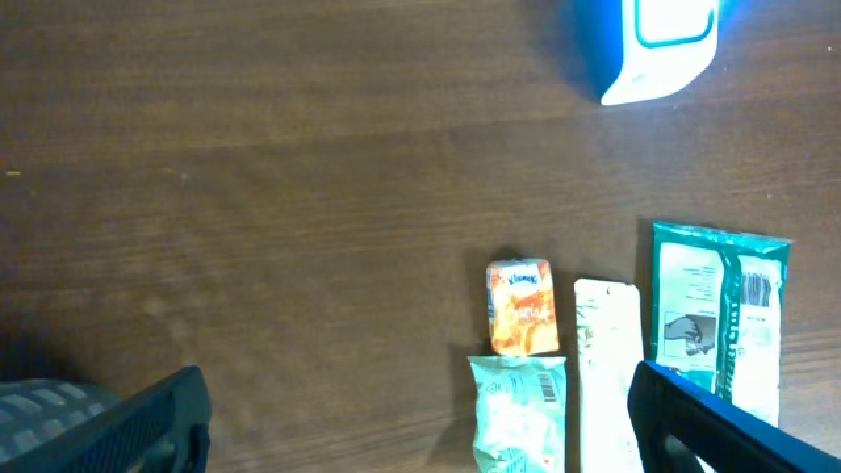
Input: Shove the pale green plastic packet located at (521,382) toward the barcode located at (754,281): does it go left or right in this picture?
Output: Right.
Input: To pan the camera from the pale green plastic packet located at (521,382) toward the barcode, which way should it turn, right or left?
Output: Right.
